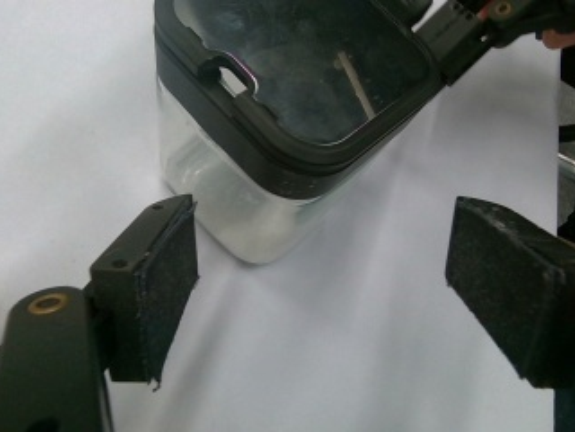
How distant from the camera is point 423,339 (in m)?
0.181

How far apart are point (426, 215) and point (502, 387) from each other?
0.293 feet

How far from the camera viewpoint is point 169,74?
11.1cm

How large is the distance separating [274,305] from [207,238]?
0.135 feet

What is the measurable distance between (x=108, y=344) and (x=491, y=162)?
23.5cm

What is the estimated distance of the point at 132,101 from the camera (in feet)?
0.630

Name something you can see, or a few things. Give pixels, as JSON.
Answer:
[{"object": "clear container", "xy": [257, 193]}]

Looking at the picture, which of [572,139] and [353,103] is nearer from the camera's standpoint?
[353,103]

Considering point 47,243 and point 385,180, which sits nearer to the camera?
point 47,243

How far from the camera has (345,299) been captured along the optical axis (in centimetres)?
17.9

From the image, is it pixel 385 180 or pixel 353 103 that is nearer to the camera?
pixel 353 103

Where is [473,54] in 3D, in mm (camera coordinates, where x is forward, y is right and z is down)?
(153, 73, -63)

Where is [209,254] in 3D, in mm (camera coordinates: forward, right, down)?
(170, -34, 17)

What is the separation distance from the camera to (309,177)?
109 mm

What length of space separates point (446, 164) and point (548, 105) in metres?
0.112

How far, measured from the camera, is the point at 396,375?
0.171 meters

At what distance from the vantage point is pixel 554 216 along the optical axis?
9.18 inches

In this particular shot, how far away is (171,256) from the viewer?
0.084 m
